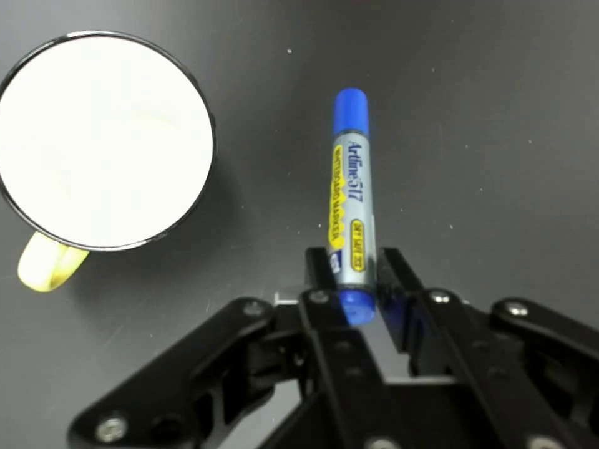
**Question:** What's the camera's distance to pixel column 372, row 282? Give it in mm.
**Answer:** Roughly 173 millimeters from the viewpoint.

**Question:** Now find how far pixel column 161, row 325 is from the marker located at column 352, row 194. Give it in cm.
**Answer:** They're about 16.0 centimeters apart.

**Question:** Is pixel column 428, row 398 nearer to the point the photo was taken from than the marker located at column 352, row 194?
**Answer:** yes

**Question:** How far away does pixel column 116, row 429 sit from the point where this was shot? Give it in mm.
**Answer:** It's roughly 79 millimeters from the lens.

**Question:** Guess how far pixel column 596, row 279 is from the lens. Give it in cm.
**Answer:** Roughly 35.1 centimeters.

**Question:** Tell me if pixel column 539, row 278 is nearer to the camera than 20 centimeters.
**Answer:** no

